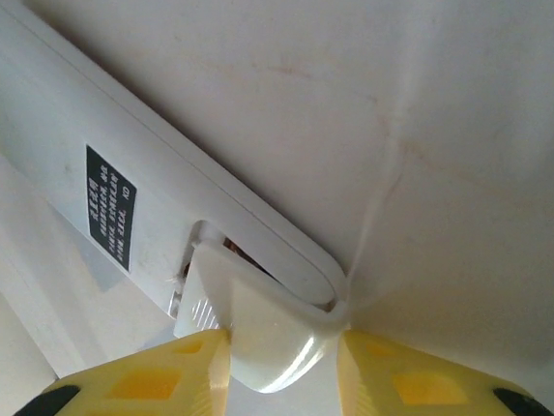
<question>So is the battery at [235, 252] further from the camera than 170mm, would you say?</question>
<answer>no</answer>
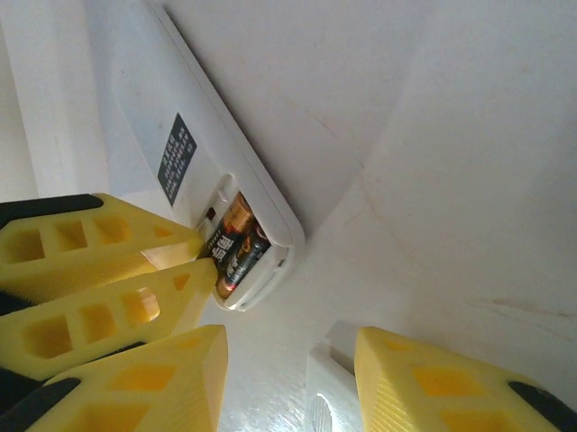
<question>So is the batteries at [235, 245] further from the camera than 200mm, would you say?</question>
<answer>no</answer>
